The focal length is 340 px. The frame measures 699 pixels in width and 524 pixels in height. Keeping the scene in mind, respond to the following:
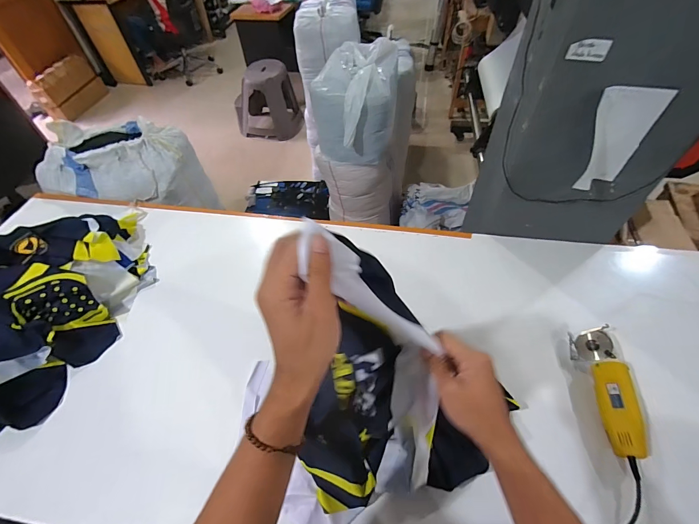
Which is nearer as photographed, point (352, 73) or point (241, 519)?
point (241, 519)

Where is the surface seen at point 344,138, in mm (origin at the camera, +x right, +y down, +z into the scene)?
(-21, -482, 1302)

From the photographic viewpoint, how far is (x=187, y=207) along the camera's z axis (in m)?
1.164

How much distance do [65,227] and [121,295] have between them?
218 millimetres

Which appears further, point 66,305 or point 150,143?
point 150,143

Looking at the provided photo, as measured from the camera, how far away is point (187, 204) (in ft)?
3.829

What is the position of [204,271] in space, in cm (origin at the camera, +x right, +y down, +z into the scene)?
(-39.8, 2.7, 92.2)

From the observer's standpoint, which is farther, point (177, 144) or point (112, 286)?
point (177, 144)

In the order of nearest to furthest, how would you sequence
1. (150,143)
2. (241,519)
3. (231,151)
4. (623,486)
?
(241,519) < (623,486) < (150,143) < (231,151)

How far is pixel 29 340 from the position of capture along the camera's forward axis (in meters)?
0.720

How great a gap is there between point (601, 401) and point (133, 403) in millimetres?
1015

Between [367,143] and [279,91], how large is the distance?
1.414 metres

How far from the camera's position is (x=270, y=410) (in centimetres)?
29.3

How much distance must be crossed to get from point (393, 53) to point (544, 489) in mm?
1488

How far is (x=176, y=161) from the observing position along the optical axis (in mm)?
1083

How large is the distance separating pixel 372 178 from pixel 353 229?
0.594 meters

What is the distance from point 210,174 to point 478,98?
200.4cm

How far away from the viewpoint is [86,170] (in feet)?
3.410

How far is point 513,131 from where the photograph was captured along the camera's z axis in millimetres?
769

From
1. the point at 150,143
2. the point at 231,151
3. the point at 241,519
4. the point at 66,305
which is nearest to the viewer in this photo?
the point at 241,519

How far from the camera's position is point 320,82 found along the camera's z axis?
125.2 centimetres

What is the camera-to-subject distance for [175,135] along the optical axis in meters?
1.102

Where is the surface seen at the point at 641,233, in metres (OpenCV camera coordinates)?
(0.968, -0.094, 1.110)
